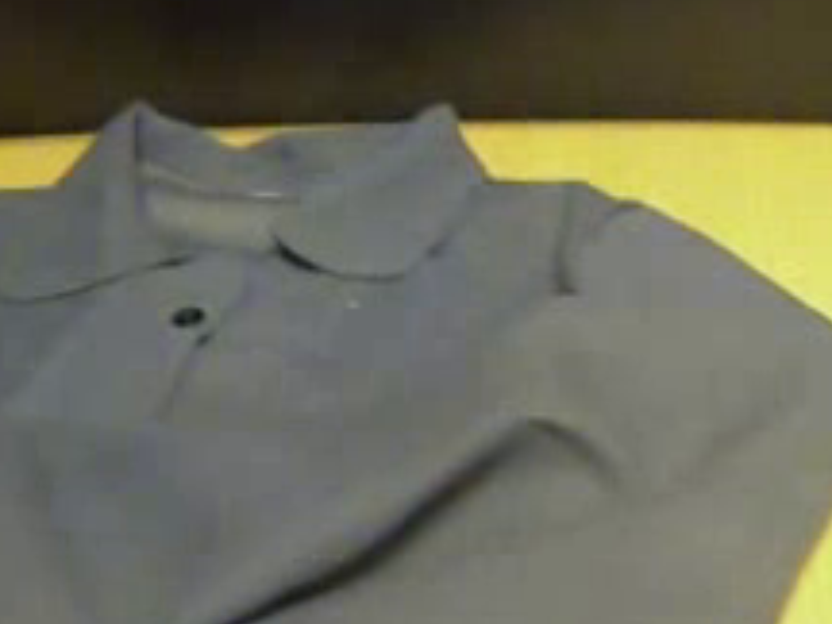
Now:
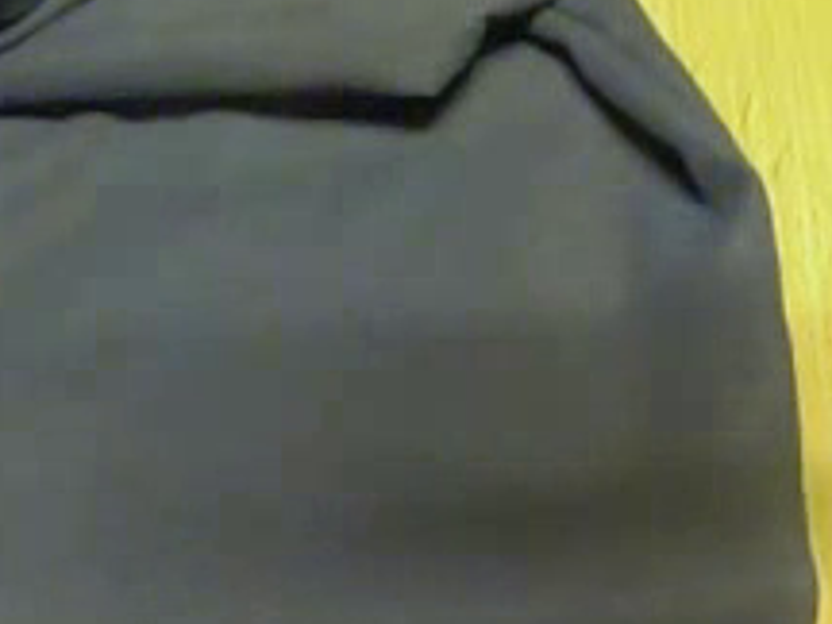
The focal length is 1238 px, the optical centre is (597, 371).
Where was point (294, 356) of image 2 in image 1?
out of view
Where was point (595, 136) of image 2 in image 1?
out of view
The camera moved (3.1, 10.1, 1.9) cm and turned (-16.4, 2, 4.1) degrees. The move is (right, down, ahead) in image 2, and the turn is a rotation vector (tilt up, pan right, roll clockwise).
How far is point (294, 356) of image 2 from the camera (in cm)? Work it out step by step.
Same point in image 1: out of view, so can't triangulate
Depth ≈ 22.2 cm
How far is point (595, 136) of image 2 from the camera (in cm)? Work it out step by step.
Same point in image 1: out of view, so can't triangulate
Depth ≈ 26.0 cm
